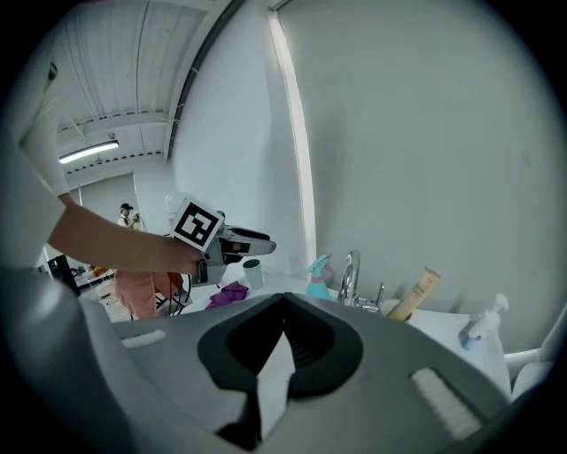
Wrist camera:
Input: The spray bottle located at 318,277 — depth (mm)? Leave out the unit.
Output: 358
Input: Check: pixel 159,204 nearer than 2000 mm to camera? Write 1 for yes and 0 for no.
Output: 0
Input: Would pixel 214,125 be farther from the viewpoint than pixel 283,158? Write 1 for yes and 0 for no.
Output: 1
Input: What distance is pixel 274,208 from the camera at (mm)? Leave out the unit.
Output: 524
Input: What's the distance to pixel 271,188 from the camera position (mm)? Leave out the unit.
Output: 506
Input: Measured from the camera, is pixel 297,204 farther than pixel 209,179? Write 1 for yes and 0 for no.
Output: 0
Input: Tell me the distance between the spray bottle located at 318,277 and pixel 159,204. In mm, please. Leave out the unit.
Output: 4330
